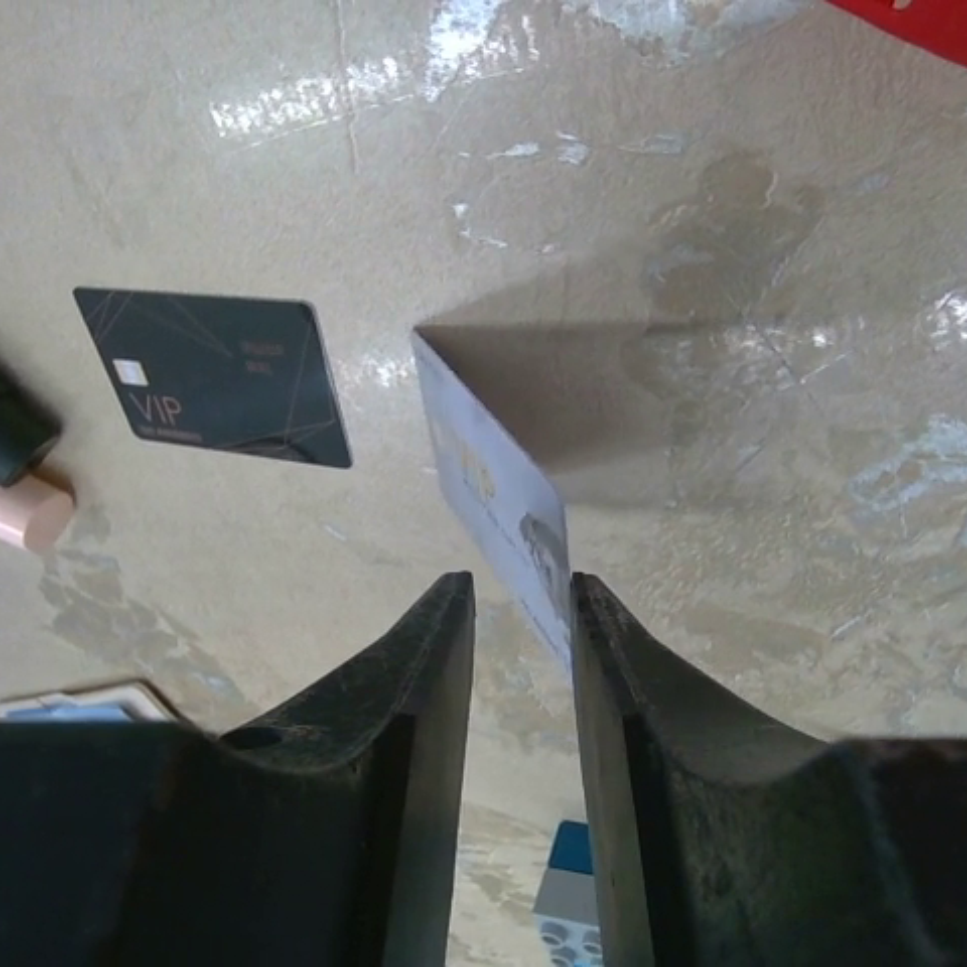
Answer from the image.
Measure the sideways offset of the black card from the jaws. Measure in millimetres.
92mm left
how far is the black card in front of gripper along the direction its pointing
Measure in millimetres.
96mm
